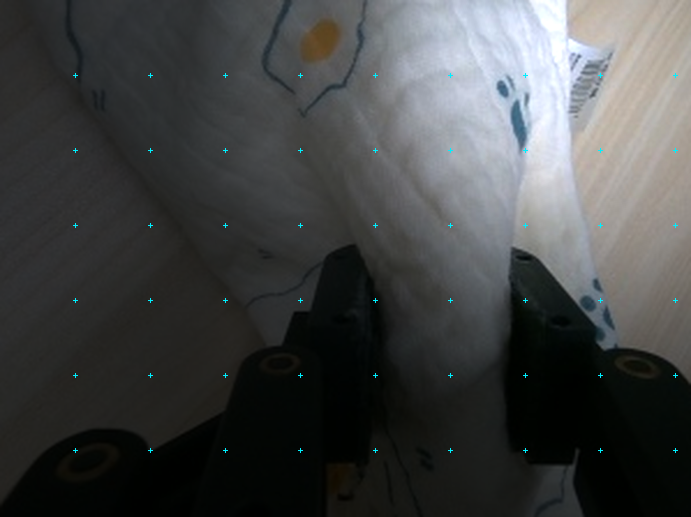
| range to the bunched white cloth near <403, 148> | 8 cm |
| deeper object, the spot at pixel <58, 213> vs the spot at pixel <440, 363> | the spot at pixel <58, 213> |
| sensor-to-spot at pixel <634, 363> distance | 7 cm |
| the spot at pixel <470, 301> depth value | 8 cm |
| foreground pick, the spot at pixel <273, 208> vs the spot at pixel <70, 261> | the spot at pixel <273, 208> |
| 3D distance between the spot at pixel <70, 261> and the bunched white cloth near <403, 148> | 9 cm |
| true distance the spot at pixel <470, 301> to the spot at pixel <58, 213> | 10 cm |
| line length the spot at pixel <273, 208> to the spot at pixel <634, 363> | 7 cm |
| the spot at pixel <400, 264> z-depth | 8 cm |
